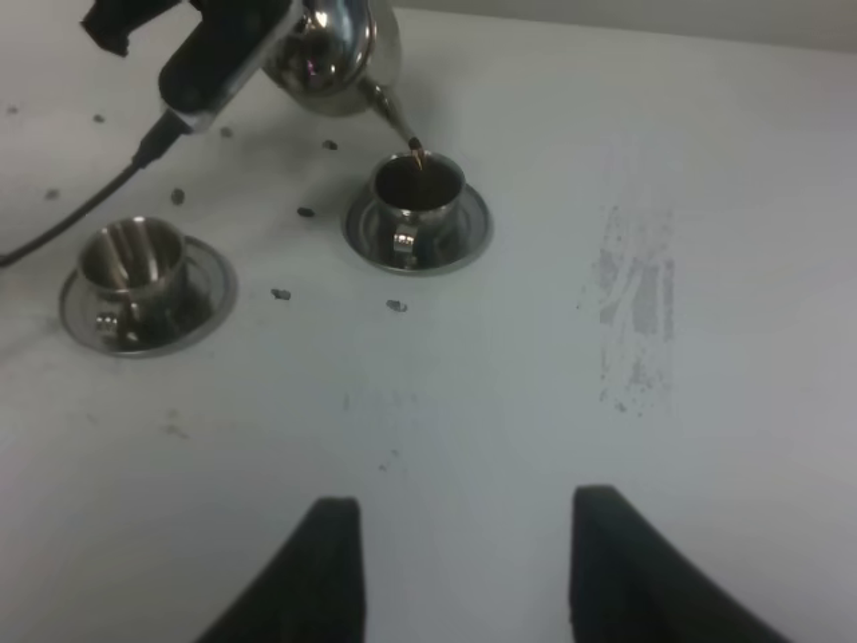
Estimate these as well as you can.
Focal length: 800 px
Side to side, the width of the small steel teacup at (131,261) is about 51 mm.
